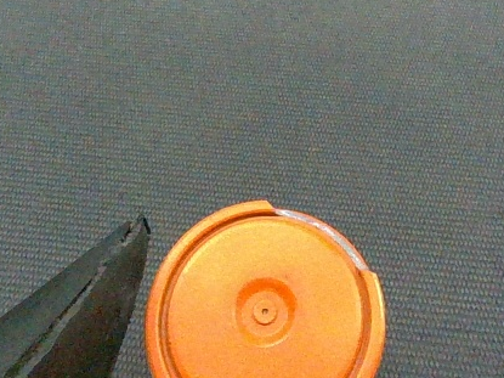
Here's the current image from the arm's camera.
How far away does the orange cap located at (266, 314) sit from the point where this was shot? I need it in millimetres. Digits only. 93
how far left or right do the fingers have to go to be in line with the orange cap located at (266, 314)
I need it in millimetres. left: 13
